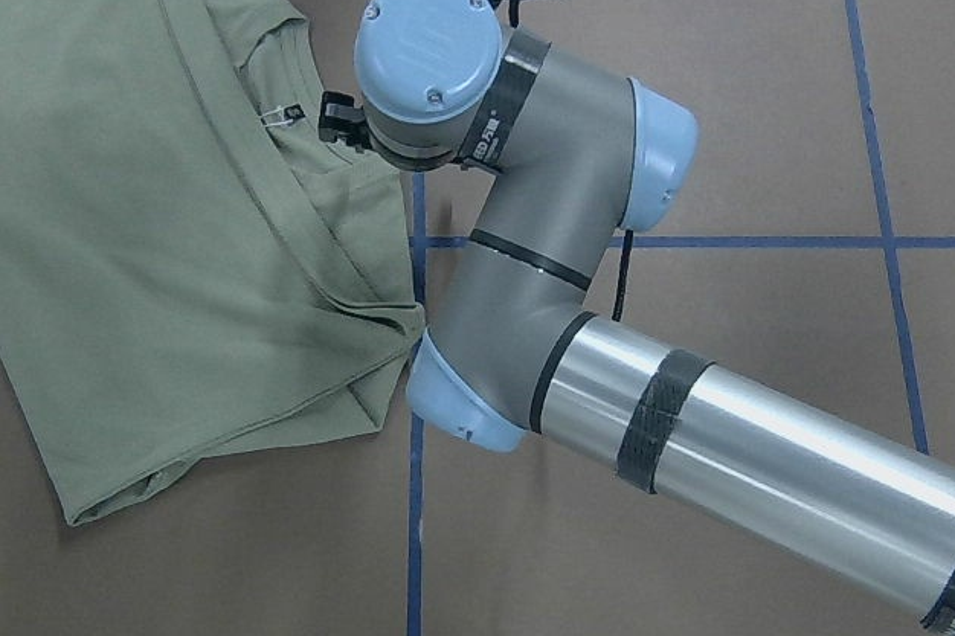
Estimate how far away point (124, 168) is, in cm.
90.7
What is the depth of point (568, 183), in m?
0.579
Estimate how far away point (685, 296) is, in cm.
88.8
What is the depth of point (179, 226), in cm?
89.3
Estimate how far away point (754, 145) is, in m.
0.937
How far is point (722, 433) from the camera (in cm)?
53.4
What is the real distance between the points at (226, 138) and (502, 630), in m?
0.476
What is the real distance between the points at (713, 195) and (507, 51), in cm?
39.2
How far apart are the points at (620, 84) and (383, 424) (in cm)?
35.2
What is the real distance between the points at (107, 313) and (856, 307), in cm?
60.9
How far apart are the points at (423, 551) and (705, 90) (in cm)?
48.6
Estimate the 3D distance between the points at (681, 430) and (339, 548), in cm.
34.6
